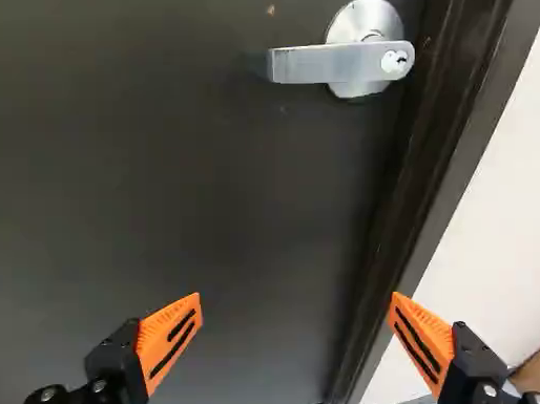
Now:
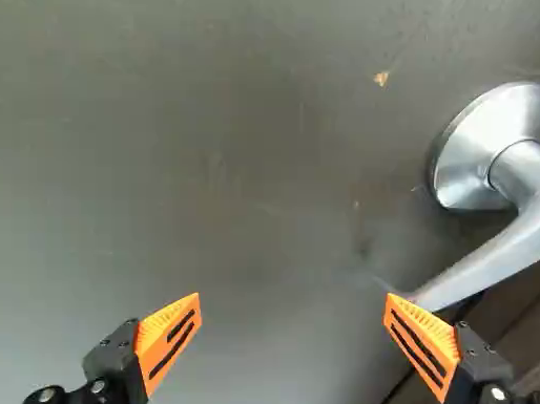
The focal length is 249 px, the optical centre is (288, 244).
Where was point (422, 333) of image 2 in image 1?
on the gripper
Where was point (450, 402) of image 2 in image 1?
on the gripper
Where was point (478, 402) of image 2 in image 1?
on the gripper
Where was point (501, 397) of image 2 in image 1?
on the gripper
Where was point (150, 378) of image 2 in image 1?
on the gripper
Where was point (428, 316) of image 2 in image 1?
on the gripper
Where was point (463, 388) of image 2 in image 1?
on the gripper
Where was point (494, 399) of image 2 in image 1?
on the gripper
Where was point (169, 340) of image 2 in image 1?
on the gripper
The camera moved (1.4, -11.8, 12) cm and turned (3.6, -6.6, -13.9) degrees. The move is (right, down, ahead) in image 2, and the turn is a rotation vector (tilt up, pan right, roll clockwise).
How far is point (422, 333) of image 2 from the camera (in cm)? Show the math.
Match in image 1: it moves with the camera, so can't triangulate
Depth by eye ≈ 13.6 cm
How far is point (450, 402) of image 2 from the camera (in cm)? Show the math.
Match in image 1: it moves with the camera, so can't triangulate
Depth by eye ≈ 11.5 cm
